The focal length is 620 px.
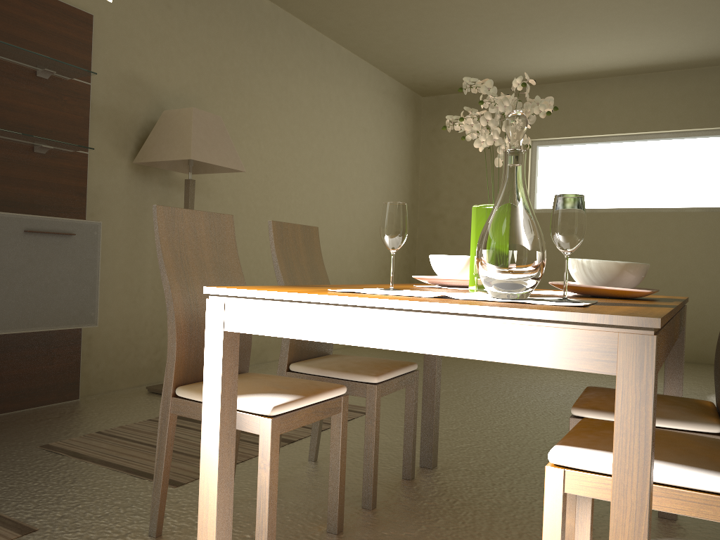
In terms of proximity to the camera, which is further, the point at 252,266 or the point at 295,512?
the point at 252,266

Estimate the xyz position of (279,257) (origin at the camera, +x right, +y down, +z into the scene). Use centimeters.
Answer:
(-31, -5, 242)

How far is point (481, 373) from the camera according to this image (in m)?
5.16

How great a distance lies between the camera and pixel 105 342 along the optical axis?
385 cm

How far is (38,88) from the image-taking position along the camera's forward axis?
3.37m

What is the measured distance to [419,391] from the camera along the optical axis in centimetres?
432

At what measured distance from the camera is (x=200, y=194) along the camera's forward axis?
452 cm

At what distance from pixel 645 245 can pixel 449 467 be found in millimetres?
4789

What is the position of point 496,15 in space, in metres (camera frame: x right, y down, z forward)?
(1.14, -2.13, 5.22)

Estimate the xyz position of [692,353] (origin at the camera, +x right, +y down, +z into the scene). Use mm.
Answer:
(3375, 845, 6321)

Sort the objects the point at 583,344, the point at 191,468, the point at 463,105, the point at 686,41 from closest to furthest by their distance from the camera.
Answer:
the point at 583,344 → the point at 191,468 → the point at 686,41 → the point at 463,105

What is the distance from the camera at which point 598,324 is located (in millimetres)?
1075

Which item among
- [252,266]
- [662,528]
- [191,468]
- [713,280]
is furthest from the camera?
[713,280]

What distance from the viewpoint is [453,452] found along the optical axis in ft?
9.56

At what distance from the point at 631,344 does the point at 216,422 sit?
94cm

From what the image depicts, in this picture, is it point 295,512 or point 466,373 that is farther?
point 466,373

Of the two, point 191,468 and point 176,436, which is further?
point 176,436

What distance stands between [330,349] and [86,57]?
7.69ft

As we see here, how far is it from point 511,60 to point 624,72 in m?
1.27

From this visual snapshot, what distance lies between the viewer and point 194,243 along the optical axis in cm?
203

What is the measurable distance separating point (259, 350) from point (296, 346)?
9.32ft

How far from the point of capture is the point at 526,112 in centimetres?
172

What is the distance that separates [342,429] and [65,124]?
2.59 meters
